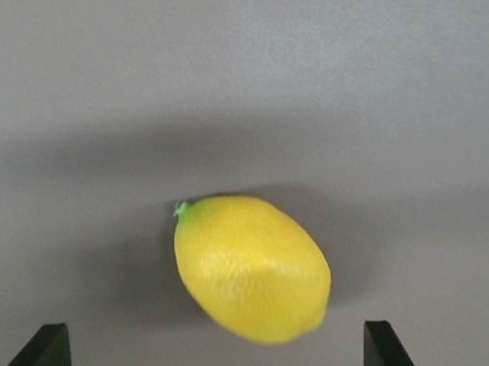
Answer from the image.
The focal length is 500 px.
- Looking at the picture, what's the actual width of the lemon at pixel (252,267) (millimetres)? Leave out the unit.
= 76
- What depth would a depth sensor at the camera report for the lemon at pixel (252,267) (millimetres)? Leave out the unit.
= 238
